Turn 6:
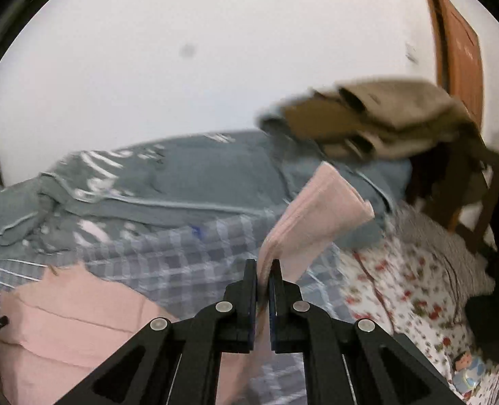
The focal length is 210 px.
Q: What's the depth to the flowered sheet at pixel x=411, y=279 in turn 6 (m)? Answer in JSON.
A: {"value_m": 0.304}
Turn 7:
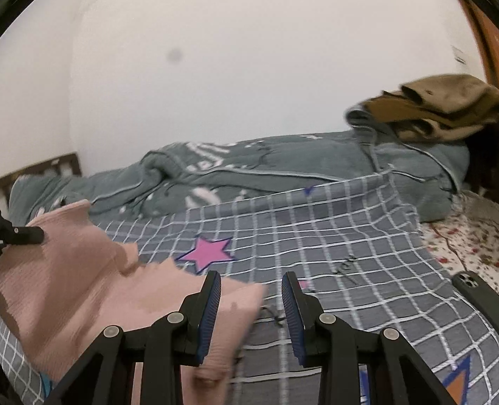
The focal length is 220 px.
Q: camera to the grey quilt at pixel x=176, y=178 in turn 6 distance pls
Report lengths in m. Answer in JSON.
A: {"value_m": 0.423}
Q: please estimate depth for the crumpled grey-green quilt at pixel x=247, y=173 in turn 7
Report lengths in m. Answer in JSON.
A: {"value_m": 0.535}
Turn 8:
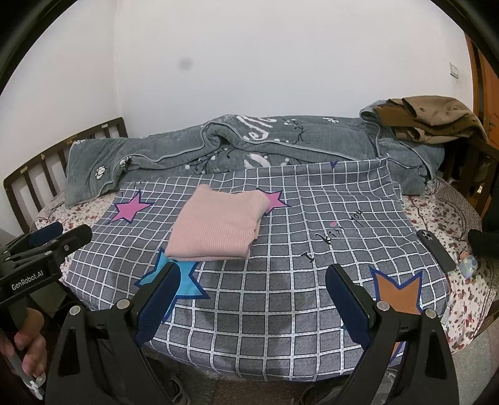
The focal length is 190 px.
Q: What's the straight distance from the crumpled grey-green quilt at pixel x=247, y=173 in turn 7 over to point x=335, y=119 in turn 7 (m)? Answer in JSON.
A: {"value_m": 0.499}
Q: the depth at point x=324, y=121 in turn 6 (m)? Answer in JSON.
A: {"value_m": 0.338}
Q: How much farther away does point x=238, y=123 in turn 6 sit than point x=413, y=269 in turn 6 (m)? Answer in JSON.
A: {"value_m": 0.372}
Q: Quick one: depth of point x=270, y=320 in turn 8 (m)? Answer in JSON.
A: {"value_m": 0.271}
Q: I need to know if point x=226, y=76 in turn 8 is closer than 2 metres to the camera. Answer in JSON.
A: {"value": true}
